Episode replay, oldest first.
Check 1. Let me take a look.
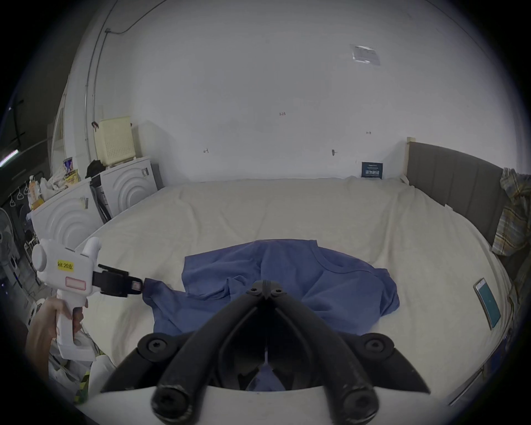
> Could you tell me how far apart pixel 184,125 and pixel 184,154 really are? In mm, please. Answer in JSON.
{"estimate_mm": 258}
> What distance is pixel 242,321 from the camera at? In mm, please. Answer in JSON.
{"estimate_mm": 66}
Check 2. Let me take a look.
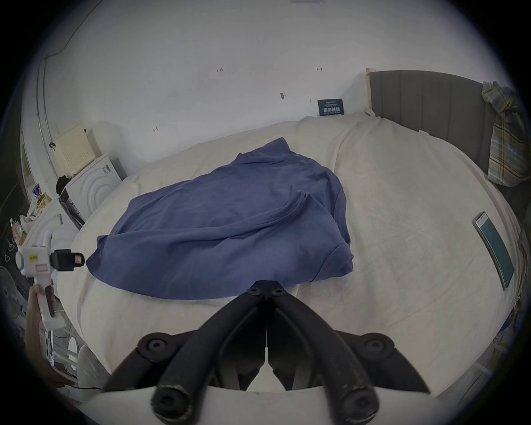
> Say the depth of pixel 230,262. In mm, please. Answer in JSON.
{"estimate_mm": 178}
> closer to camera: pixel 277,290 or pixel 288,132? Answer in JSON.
{"estimate": "pixel 277,290"}
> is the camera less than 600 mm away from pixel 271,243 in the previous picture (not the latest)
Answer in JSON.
{"estimate": true}
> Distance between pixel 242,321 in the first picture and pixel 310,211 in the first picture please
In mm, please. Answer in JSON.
{"estimate_mm": 546}
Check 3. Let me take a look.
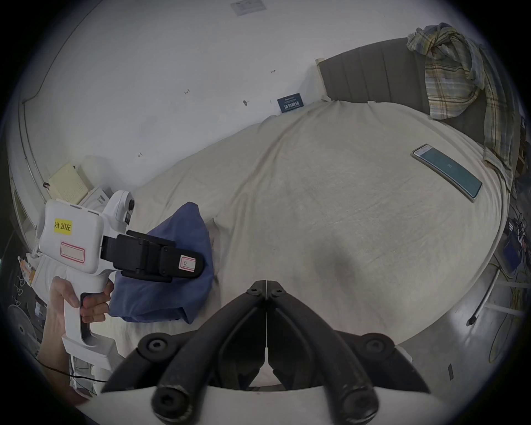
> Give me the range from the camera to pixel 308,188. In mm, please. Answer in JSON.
{"estimate_mm": 258}
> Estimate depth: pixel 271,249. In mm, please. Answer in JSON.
{"estimate_mm": 200}
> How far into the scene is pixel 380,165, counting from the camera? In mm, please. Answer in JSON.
{"estimate_mm": 229}
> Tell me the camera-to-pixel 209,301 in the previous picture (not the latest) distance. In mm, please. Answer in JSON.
{"estimate_mm": 165}
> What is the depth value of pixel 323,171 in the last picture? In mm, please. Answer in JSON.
{"estimate_mm": 276}
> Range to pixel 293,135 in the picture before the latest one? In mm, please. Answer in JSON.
{"estimate_mm": 554}
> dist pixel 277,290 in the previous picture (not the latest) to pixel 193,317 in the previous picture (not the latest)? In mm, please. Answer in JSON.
{"estimate_mm": 139}
